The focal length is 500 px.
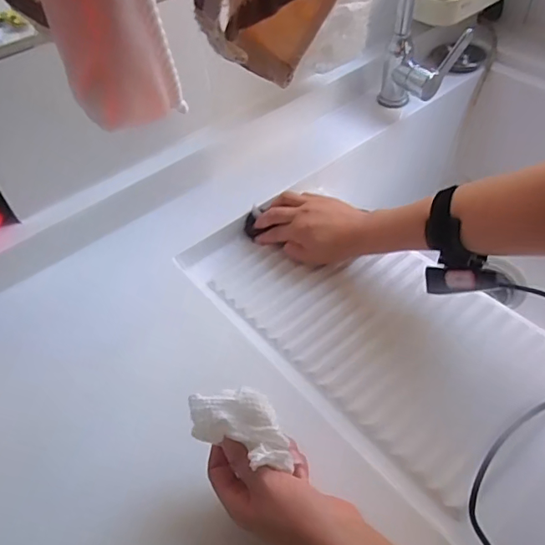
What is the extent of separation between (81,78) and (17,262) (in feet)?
1.02

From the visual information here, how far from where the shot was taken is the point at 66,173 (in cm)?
56.4

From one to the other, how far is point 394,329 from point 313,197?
180 millimetres

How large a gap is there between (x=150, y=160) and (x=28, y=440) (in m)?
0.36

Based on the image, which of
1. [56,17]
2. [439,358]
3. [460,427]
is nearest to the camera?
[56,17]

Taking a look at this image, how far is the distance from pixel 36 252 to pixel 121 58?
0.33 meters

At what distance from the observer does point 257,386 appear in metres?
0.71

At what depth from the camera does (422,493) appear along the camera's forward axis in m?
0.41

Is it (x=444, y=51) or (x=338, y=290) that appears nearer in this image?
(x=338, y=290)

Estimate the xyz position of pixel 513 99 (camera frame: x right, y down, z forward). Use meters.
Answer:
(0.375, -0.270, 0.772)

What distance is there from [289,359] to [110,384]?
26.6 cm

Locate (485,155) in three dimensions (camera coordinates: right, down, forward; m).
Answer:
(0.339, -0.187, 0.792)

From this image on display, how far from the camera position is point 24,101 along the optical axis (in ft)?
1.60

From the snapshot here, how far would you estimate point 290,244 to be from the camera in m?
0.58

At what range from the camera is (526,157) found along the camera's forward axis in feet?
2.52

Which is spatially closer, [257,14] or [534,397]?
[257,14]

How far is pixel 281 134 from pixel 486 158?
1.086 ft

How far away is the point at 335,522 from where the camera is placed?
33.5cm

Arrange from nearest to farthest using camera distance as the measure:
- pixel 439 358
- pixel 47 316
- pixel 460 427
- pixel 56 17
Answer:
pixel 56 17, pixel 460 427, pixel 439 358, pixel 47 316

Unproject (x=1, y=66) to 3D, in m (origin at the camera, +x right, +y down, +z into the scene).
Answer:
(-0.249, -0.189, 0.456)

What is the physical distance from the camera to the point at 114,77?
13.57 inches

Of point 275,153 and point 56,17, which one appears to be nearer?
point 56,17

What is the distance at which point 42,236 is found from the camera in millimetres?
586
